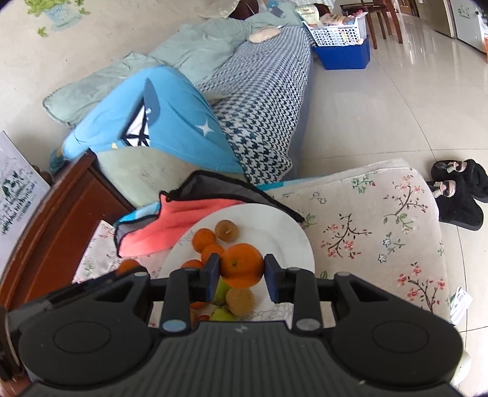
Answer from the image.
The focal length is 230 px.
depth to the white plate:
26.5 centimeters
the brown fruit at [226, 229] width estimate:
3.0 centimeters
